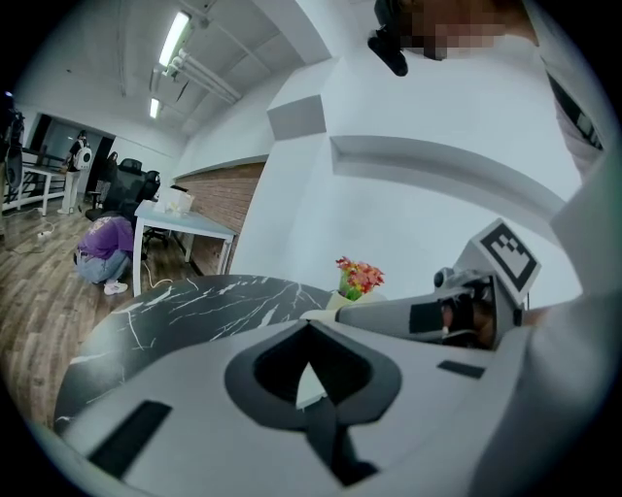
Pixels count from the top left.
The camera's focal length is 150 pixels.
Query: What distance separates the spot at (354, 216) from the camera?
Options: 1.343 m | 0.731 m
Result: 0.731 m
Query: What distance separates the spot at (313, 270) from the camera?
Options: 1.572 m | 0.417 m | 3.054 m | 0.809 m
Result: 0.809 m
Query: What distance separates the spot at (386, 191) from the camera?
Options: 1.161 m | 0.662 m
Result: 0.662 m
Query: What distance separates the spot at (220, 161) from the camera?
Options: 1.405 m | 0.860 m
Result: 1.405 m
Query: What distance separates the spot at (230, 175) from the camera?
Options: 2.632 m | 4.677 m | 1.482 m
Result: 1.482 m
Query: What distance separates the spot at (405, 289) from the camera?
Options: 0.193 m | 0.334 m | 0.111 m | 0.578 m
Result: 0.578 m
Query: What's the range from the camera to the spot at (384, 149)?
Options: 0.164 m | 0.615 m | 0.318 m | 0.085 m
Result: 0.615 m
